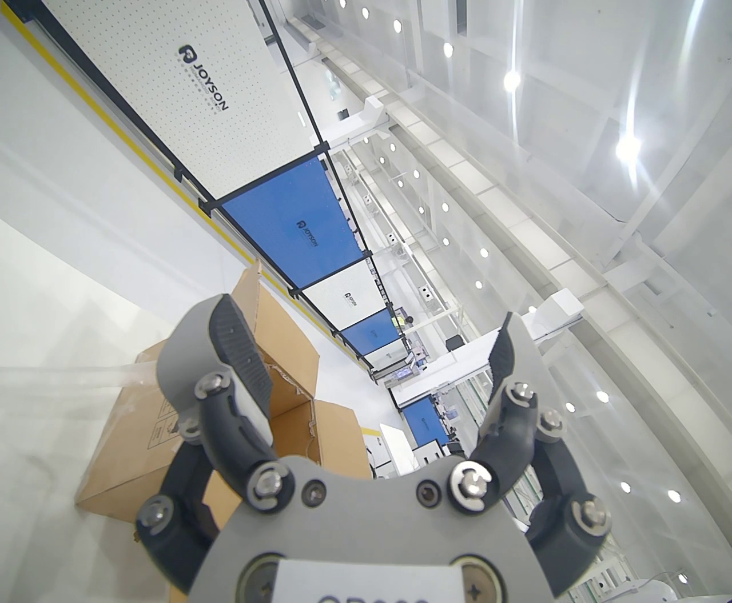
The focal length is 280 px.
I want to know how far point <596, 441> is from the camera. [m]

7.653

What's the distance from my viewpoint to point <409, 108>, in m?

10.413

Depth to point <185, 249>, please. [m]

1.729

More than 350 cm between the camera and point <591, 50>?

Yes.

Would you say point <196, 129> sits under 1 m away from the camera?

No.

